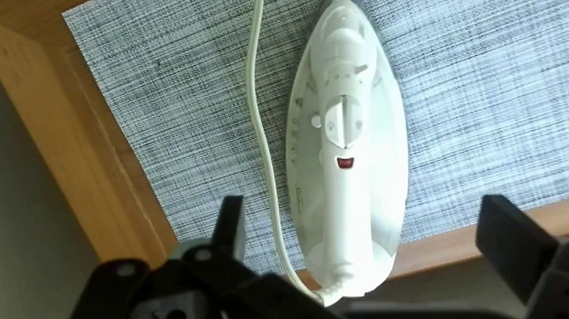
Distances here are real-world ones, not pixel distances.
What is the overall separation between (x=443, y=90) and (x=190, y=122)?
0.248 metres

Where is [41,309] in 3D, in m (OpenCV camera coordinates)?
(-0.374, 0.232, 0.673)

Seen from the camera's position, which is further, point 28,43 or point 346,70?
point 28,43

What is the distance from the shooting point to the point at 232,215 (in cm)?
13.8

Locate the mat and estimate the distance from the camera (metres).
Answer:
[183, 105], 0.439 metres

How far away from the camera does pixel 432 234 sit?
1.484ft

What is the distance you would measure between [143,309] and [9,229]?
687mm

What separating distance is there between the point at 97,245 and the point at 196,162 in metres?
0.166

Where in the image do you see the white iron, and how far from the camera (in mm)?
(349, 212), 323 mm

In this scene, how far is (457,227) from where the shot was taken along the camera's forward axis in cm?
44.6

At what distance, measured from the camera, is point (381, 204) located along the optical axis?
0.367m

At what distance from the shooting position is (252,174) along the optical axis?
17.91 inches

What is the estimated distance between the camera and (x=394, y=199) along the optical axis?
37.6cm

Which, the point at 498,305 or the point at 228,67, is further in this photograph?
the point at 498,305

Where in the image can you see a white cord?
(252,88)

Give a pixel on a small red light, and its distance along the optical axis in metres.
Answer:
(344, 163), 0.305 metres

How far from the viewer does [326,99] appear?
1.005ft

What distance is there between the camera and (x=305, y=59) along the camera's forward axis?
387mm

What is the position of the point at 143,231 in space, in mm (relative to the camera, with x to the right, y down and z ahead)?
(-161, 83, 496)

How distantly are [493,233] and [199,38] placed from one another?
1.100 ft

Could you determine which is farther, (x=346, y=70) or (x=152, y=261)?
(x=152, y=261)
